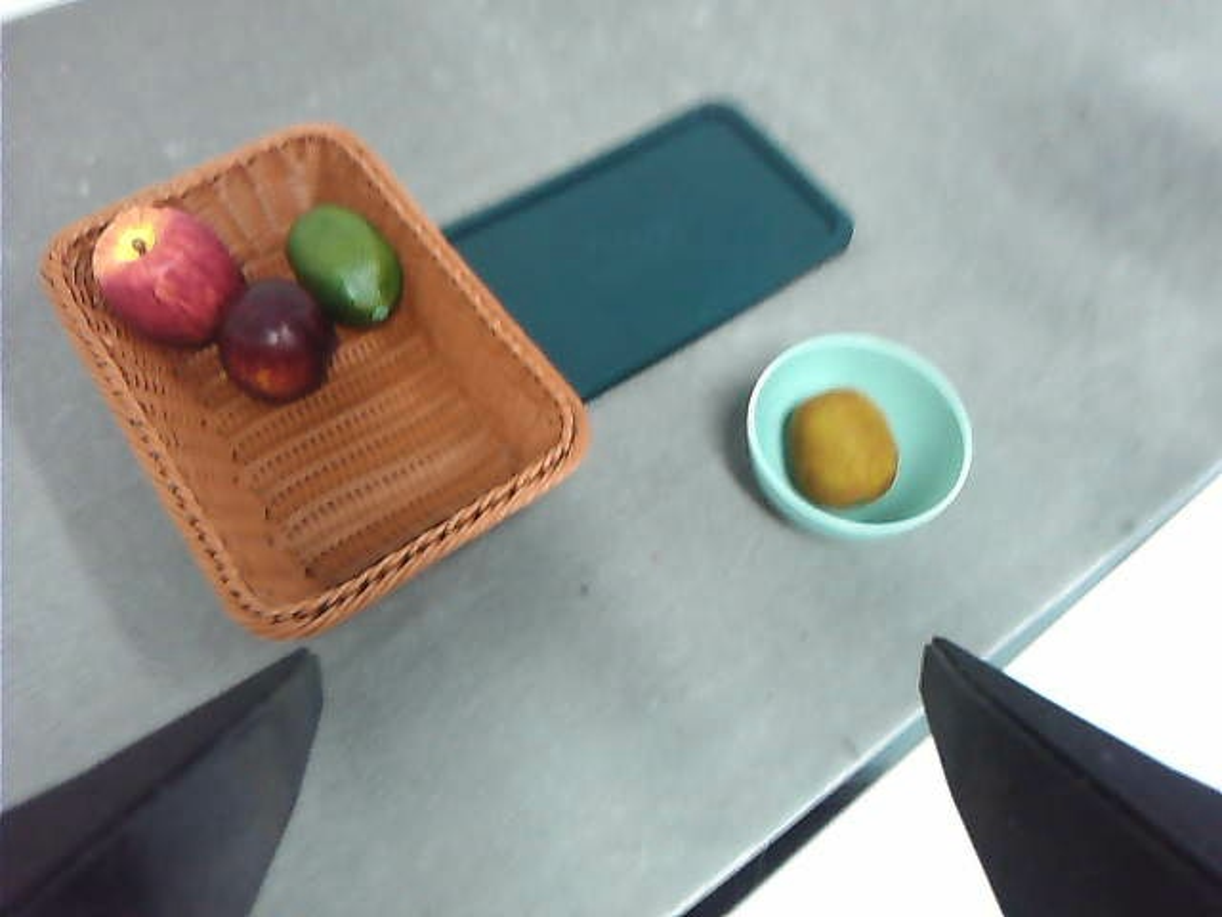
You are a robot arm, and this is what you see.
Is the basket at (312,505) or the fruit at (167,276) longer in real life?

The basket.

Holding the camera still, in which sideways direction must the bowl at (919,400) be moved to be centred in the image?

Left.

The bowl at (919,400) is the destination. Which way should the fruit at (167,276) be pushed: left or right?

Right.

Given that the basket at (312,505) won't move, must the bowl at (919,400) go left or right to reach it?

Left.

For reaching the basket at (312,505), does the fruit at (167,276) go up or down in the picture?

Down.

